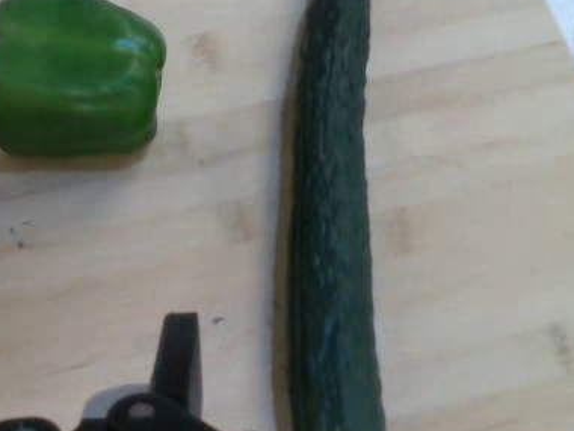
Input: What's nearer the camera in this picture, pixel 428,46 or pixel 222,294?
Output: Pixel 222,294 is nearer the lens.
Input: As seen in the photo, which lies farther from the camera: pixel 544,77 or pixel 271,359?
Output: Pixel 544,77 is more distant.
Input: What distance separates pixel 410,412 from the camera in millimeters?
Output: I'd say 421 mm.
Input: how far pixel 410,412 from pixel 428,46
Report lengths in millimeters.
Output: I'd say 196 mm.
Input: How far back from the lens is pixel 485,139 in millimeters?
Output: About 477 mm from the camera.
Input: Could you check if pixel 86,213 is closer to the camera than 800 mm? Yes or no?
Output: Yes
